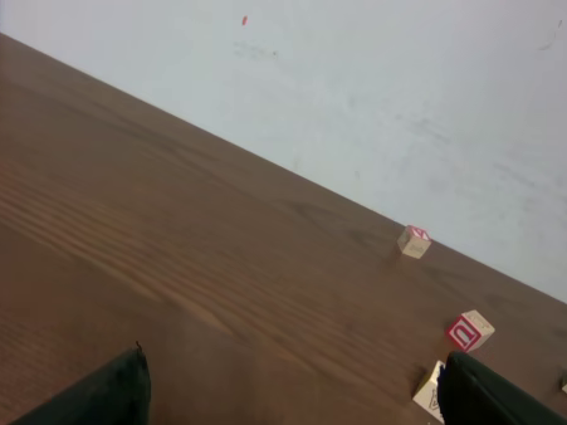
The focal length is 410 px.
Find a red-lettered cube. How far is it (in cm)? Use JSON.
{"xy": [470, 331], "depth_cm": 41.4}
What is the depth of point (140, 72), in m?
0.58
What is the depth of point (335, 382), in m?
0.32
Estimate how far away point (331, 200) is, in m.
0.58
